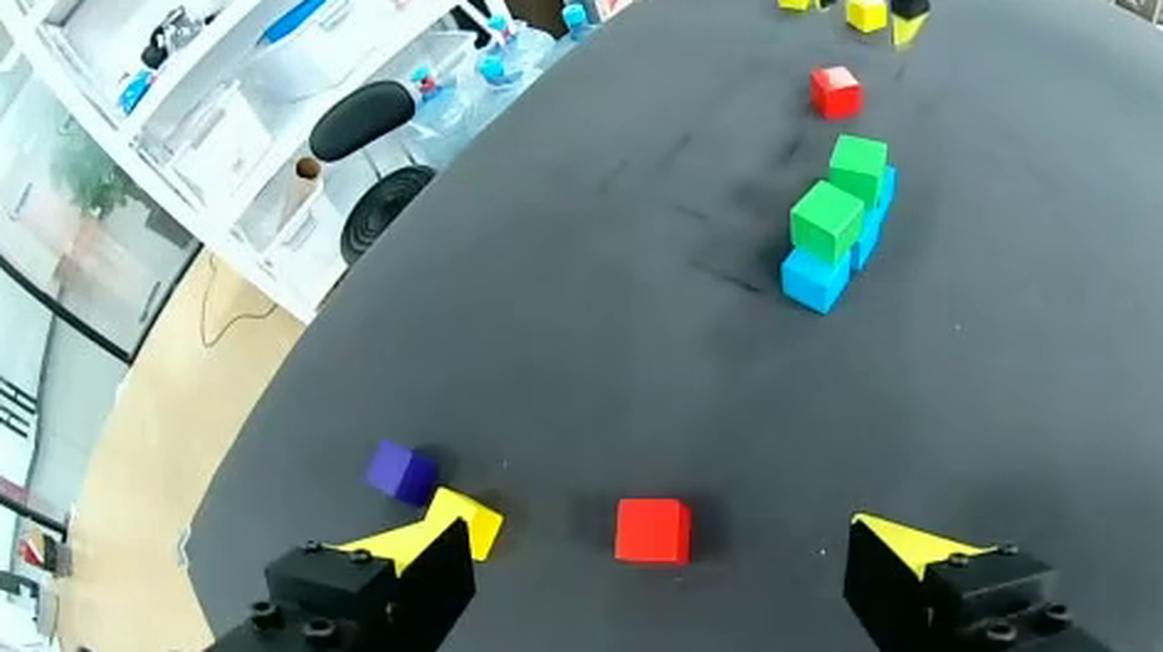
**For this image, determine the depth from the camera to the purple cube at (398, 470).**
The camera is 28 centimeters from the purple cube at (398, 470).

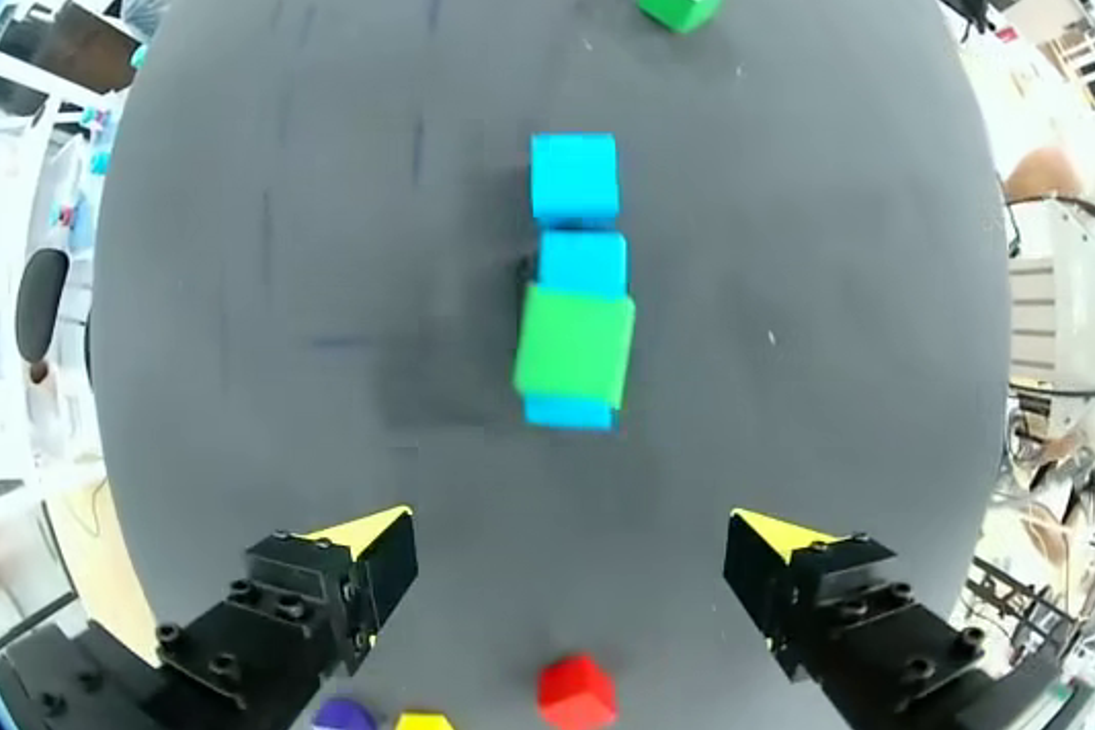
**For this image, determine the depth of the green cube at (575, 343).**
The camera is 12 centimeters from the green cube at (575, 343).

